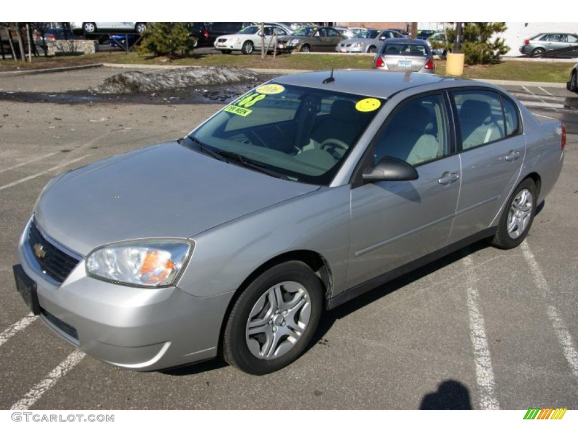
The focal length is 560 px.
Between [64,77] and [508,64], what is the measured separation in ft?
58.3

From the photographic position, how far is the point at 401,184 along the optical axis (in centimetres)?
376

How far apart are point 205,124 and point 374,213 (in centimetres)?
172

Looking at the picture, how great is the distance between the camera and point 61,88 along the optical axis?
1589cm

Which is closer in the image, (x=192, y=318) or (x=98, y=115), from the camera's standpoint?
(x=192, y=318)

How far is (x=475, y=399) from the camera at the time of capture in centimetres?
318

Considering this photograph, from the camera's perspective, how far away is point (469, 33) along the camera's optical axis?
23.9 meters

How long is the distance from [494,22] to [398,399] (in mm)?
23862

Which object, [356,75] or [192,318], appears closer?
[192,318]

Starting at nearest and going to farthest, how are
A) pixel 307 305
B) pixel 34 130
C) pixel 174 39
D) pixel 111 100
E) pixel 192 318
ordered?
pixel 192 318
pixel 307 305
pixel 34 130
pixel 111 100
pixel 174 39

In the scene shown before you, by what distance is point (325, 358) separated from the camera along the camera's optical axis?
3514 millimetres

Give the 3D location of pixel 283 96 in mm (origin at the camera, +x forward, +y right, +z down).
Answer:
(4355, -45, -946)

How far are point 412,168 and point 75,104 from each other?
37.7ft

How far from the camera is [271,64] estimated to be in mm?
23355

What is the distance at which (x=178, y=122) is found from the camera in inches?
437

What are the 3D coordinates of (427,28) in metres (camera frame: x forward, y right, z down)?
(51.82, 12.95, -17.55)

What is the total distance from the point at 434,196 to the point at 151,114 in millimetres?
9209

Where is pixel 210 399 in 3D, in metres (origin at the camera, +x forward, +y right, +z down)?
(3.11, -0.44, 1.02)

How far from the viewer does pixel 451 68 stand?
21.7 metres

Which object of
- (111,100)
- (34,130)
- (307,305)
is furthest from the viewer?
(111,100)

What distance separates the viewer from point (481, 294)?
444 cm

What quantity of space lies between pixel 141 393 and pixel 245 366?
0.60 m
